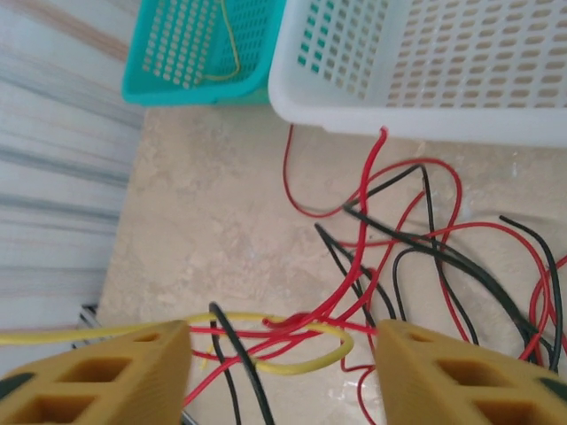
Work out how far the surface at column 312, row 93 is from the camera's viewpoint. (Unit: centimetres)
approx. 26.9 centimetres
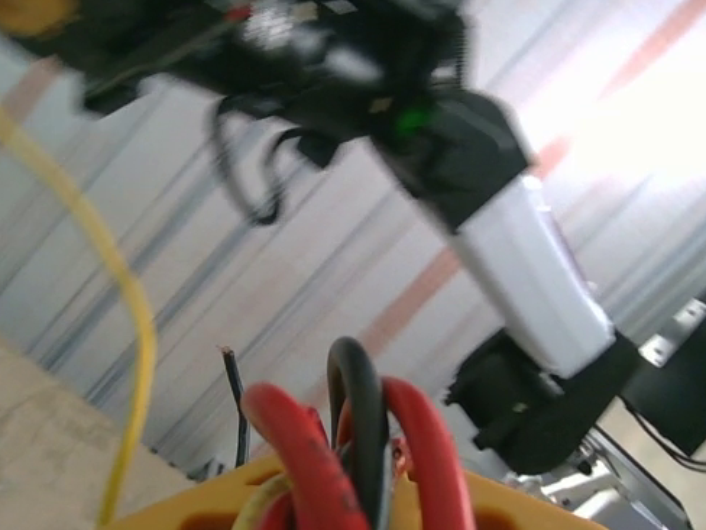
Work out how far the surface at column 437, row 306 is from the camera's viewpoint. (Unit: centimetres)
approx. 76.5 centimetres
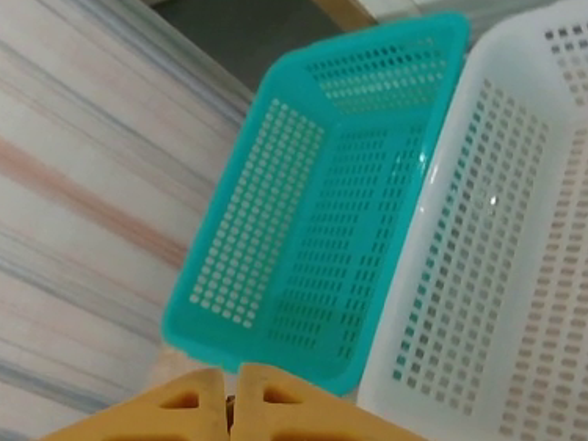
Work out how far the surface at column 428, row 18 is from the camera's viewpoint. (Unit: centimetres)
approx. 56.7 centimetres
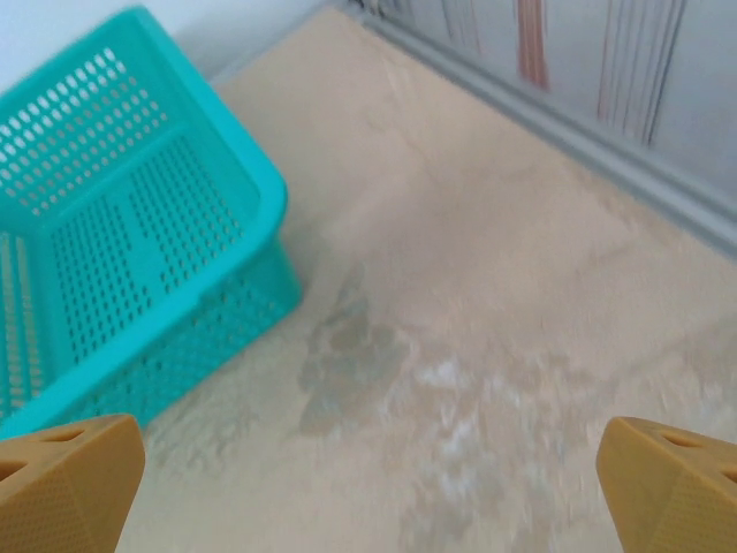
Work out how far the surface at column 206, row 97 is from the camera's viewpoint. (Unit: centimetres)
approx. 28.1 centimetres
